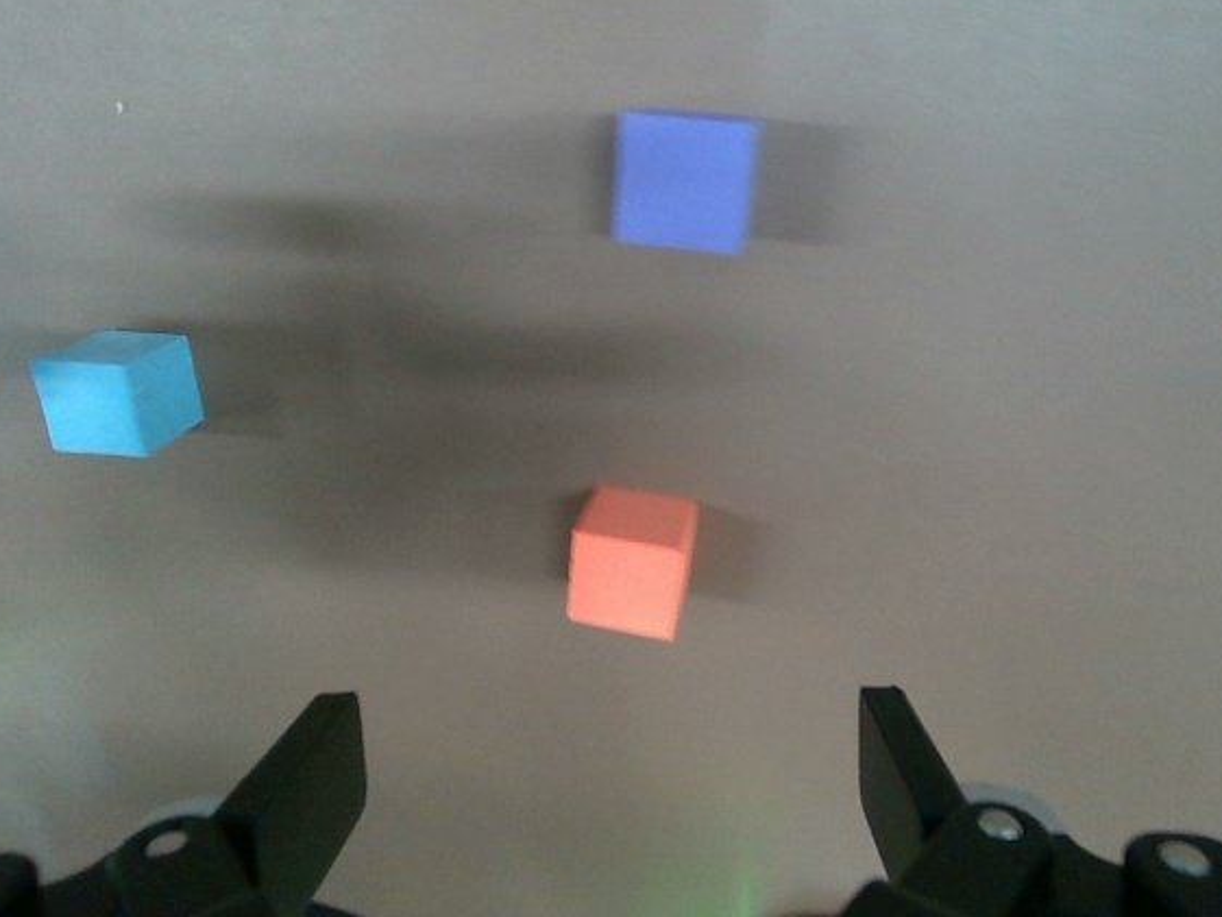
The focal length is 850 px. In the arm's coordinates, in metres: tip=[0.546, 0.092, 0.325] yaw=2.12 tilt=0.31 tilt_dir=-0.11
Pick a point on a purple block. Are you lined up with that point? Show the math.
Purple block: at (685, 181)
Where the gripper would land: (757, 296)
Offset right in the image ≈ -0.029 m
Offset up in the image ≈ 0.069 m
Image right, in the arm's axes = (cos(yaw), sin(yaw)) = (cos(2.12), sin(2.12)) = (-0.522, 0.853)
Image up, in the arm's axes = (-sin(yaw), cos(yaw)) = (-0.853, -0.522)
Move = offset right * image right + offset up * image up = -0.029 * (-0.522, 0.853) + 0.069 * (-0.853, -0.522) = (-0.044, -0.061) m
Target = tip + move = (0.546, 0.092) + (-0.044, -0.061) = (0.502, 0.031) m
Distance to move = sqrt((-0.044)^2 + (-0.061)^2) = 0.075 m
Lined up (within 0.02 m)? 0.075 >= 0.02, so no
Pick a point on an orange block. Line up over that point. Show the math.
Orange block: at (632, 560)
Where the gripper would land: (757, 296)
Offset right in the image ≈ -0.060 m
Offset up in the image ≈ -0.140 m
Image right, in the arm's axes = (cos(yaw), sin(yaw)) = (cos(2.12), sin(2.12)) = (-0.522, 0.853)
Image up, in the arm's axes = (-sin(yaw), cos(yaw)) = (-0.853, -0.522)
Move = offset right * image right + offset up * image up = -0.060 * (-0.522, 0.853) + (-0.140) * (-0.853, -0.522) = (0.151, 0.022) m
Target = tip + move = (0.546, 0.092) + (0.151, 0.022) = (0.697, 0.114) m
Distance to move = sqrt(0.151^2 + 0.022^2) = 0.153 m
Lined up to begin with (within 0.02 m)? 0.153 >= 0.02, so no
